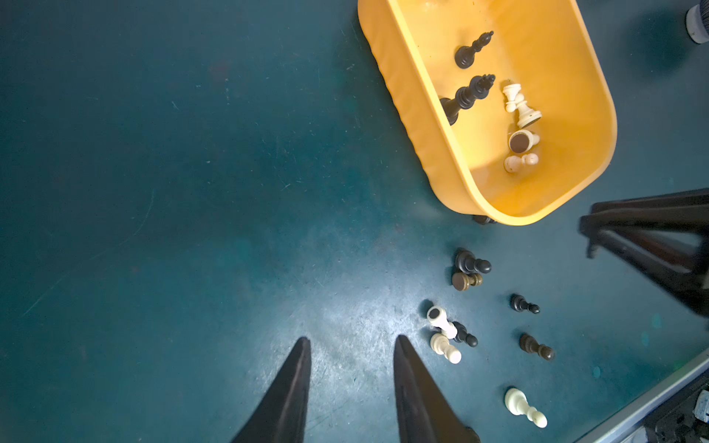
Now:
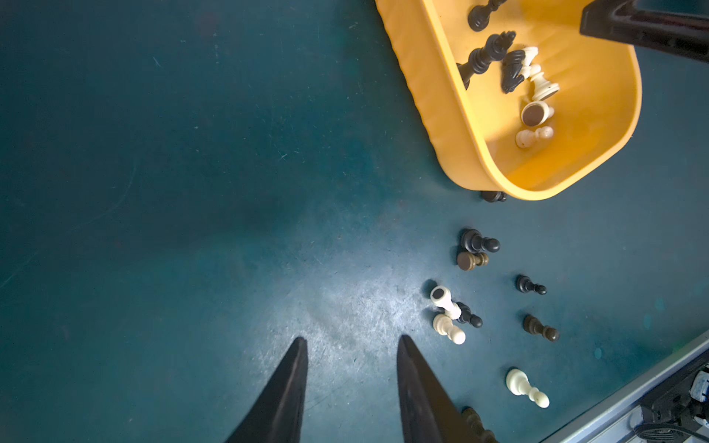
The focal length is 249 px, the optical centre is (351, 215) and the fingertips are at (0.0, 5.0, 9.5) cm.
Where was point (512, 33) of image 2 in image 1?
[492, 76]
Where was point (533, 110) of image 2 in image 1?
[519, 138]
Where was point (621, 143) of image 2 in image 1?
[599, 170]
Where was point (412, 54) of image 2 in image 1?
[404, 91]
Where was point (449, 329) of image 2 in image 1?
[445, 348]
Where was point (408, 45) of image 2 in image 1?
[400, 84]
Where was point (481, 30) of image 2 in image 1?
[467, 67]
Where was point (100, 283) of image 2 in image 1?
[116, 306]
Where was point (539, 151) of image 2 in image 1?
[526, 176]
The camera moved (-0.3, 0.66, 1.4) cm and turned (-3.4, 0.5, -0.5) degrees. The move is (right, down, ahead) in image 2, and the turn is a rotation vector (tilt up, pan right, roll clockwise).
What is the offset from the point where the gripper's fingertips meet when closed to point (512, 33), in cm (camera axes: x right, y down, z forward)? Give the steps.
Match in image 1: (492, 76)
Lens distortion: small
Without the rotation = (492, 76) rotated by (3.4, -0.5, 0.5) degrees = (495, 58)
Parallax in y = 58 - 33 = 25 px
Pixels from centre = 58 - 215 = -157 px
Depth = (focal length × move down - pixels from centre × move ahead) / parallax = (249 × 0.66 - (-157) × 1.4) / 25 = (164.34 - (-219.8)) / 25 = 384.14 / 25 = 15.4 cm
Right of the camera ≈ 10.0 cm
Down from the camera ≈ -10.6 cm
From the fingertips = (right, down, depth) - fingertips = (10.0, -10.6, 15.4) - (0.0, 5.0, 9.5) = (10.0, -15.6, 5.9) cm
If I closed now, would that point be between the fingertips? no
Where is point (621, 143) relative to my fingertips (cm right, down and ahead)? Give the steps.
Match in image 1: (599, 170)
Lens distortion: small
Without the rotation = (599, 170) rotated by (3.4, -0.5, 0.5) degrees = (598, 157)
Parallax in x = 598 - 621 = -23 px
Pixels from centre = 598 - 351 = 247 px
Depth = (focal length × move right - pixels from centre × move ahead) / parallax = (249 × (-0.3) - 247 × 1.4) / (-23) = (-74.7 - 345.8) / (-23) = -420.5 / (-23) = 18.3 cm
Right of the camera ≈ 19.9 cm
Down from the camera ≈ -4.9 cm
From the fingertips = (right, down, depth) - fingertips = (19.9, -4.9, 18.3) - (0.0, 5.0, 9.5) = (19.9, -9.9, 8.8) cm
If I closed now, would that point be between the fingertips? no
